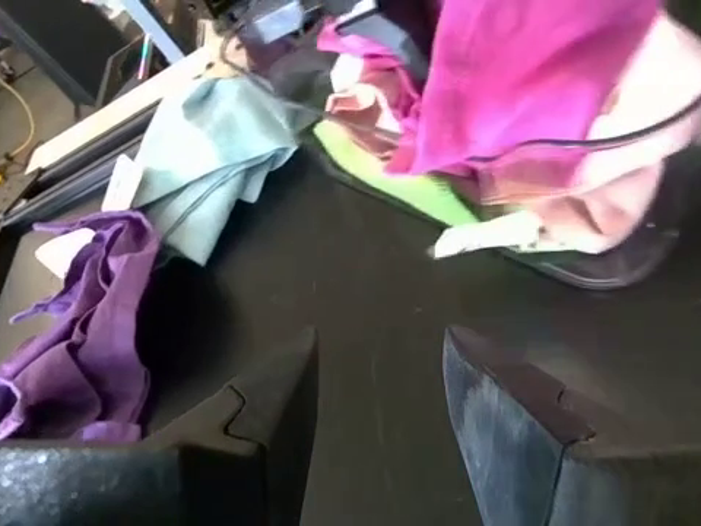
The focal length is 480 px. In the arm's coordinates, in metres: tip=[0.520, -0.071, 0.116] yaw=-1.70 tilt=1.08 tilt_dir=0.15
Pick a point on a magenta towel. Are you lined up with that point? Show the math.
Magenta towel: at (530, 56)
Spot straight below the gripper: (501, 471)
Offset right in the picture ≈ 0.058 m
Offset up in the picture ≈ 0.130 m
Picture right, in the arm's axes = (cos(yaw), sin(yaw)) = (cos(-1.70), sin(-1.70)) = (-0.129, -0.992)
Picture up, in the arm's axes = (-sin(yaw), cos(yaw)) = (0.992, -0.129)
Move = offset right * picture right + offset up * picture up = 0.058 * (-0.129, -0.992) + 0.130 * (0.992, -0.129) = (0.121, -0.074) m
Goal = tip + move = (0.520, -0.071) + (0.121, -0.074) = (0.641, -0.145) m
Distance to move = sqrt(0.121^2 + (-0.074)^2) = 0.142 m
Lined up (within 0.02 m)? 0.142 >= 0.02, so no
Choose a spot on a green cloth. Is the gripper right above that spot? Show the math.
Green cloth: at (419, 190)
Spot straight below the gripper: (501, 471)
Offset right in the picture ≈ -0.005 m
Offset up in the picture ≈ 0.125 m
Picture right, in the arm's axes = (cos(yaw), sin(yaw)) = (cos(-1.70), sin(-1.70)) = (-0.129, -0.992)
Picture up, in the arm's axes = (-sin(yaw), cos(yaw)) = (0.992, -0.129)
Move = offset right * picture right + offset up * picture up = -0.005 * (-0.129, -0.992) + 0.125 * (0.992, -0.129) = (0.125, -0.011) m
Goal = tip + move = (0.520, -0.071) + (0.125, -0.011) = (0.645, -0.082) m
Distance to move = sqrt(0.125^2 + (-0.011)^2) = 0.125 m
Lined up (within 0.02 m)? 0.125 >= 0.02, so no
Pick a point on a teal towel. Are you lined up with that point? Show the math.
Teal towel: at (218, 140)
Spot straight below the gripper: (501, 471)
Offset right in the picture ≈ -0.139 m
Offset up in the picture ≈ 0.227 m
Picture right, in the arm's axes = (cos(yaw), sin(yaw)) = (cos(-1.70), sin(-1.70)) = (-0.129, -0.992)
Picture up, in the arm's axes = (-sin(yaw), cos(yaw)) = (0.992, -0.129)
Move = offset right * picture right + offset up * picture up = -0.139 * (-0.129, -0.992) + 0.227 * (0.992, -0.129) = (0.243, 0.109) m
Goal = tip + move = (0.520, -0.071) + (0.243, 0.109) = (0.763, 0.038) m
Distance to move = sqrt(0.243^2 + 0.109^2) = 0.266 m
Lined up (within 0.02 m)? 0.266 >= 0.02, so no
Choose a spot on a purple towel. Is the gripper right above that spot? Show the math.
Purple towel: at (66, 392)
Spot straight below the gripper: (501, 471)
Offset right in the picture ≈ -0.222 m
Offset up in the picture ≈ 0.057 m
Picture right, in the arm's axes = (cos(yaw), sin(yaw)) = (cos(-1.70), sin(-1.70)) = (-0.129, -0.992)
Picture up, in the arm's axes = (-sin(yaw), cos(yaw)) = (0.992, -0.129)
Move = offset right * picture right + offset up * picture up = -0.222 * (-0.129, -0.992) + 0.057 * (0.992, -0.129) = (0.085, 0.213) m
Goal = tip + move = (0.520, -0.071) + (0.085, 0.213) = (0.605, 0.142) m
Distance to move = sqrt(0.085^2 + 0.213^2) = 0.229 m
Lined up (within 0.02 m)? 0.229 >= 0.02, so no
